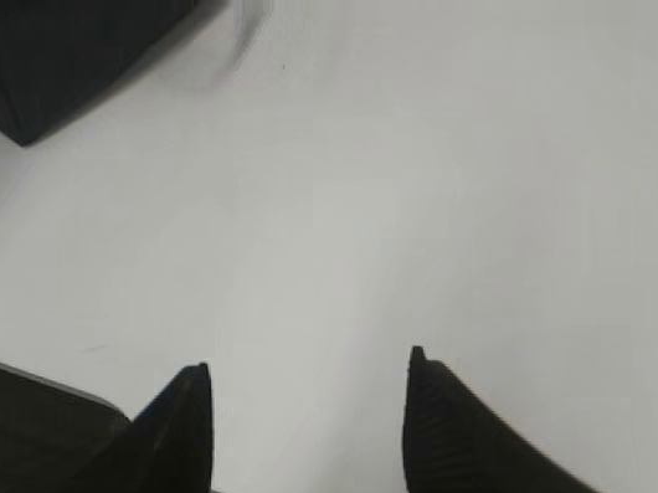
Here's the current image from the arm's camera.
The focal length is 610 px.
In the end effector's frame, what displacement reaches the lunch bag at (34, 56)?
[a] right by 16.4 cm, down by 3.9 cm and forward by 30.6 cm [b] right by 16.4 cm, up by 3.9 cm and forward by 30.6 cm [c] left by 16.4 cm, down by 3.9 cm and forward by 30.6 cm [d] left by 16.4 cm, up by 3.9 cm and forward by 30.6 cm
d
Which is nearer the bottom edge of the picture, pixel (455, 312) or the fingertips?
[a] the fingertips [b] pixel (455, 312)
a
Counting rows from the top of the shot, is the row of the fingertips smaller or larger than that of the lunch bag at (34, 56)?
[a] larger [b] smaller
a
